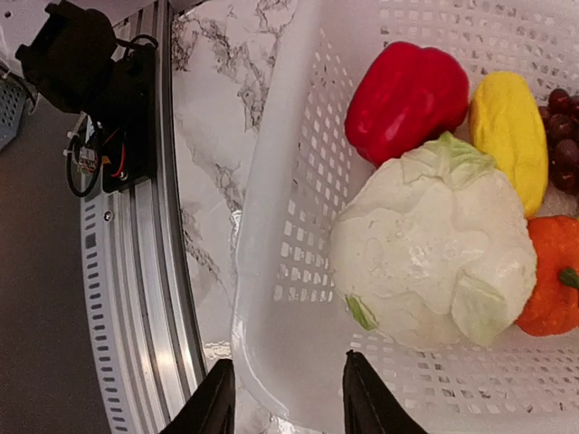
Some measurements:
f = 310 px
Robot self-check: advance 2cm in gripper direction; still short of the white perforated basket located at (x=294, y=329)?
yes
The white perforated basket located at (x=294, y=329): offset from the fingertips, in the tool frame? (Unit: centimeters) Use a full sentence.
It's 0.5cm to the right, 2.7cm down and 4.5cm forward in the gripper's frame.
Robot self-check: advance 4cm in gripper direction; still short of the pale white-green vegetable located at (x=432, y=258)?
yes
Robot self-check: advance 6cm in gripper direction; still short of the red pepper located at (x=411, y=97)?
yes
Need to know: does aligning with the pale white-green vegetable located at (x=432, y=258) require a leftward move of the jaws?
no
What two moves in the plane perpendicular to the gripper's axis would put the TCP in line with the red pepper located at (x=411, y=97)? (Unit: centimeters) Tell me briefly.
The gripper should go 7.5cm to the right and 7.8cm up.
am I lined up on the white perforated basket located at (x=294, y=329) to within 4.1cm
yes
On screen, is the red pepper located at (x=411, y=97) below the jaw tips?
No.
